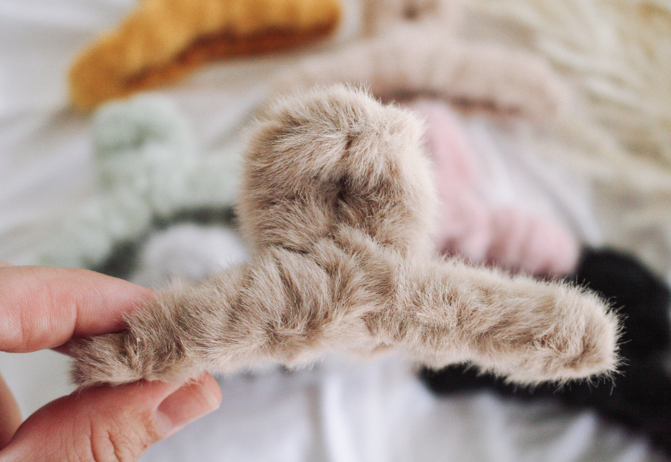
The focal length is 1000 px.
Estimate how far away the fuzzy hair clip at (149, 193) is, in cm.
27.7
